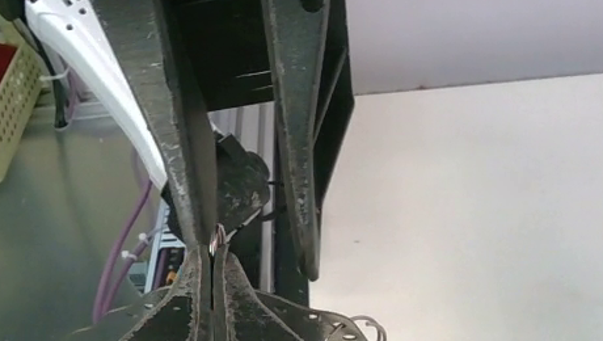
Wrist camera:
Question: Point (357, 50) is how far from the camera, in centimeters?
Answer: 77.4cm.

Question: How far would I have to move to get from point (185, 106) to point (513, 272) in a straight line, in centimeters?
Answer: 45.7cm.

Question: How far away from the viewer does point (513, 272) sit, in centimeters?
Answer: 54.6cm.

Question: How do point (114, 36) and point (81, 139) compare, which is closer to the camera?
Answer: Point (114, 36).

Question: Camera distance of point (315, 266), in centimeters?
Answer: 16.9cm.

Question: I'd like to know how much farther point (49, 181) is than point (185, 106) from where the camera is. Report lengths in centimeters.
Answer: 51.2cm.

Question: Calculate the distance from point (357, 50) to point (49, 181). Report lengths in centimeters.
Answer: 43.5cm.

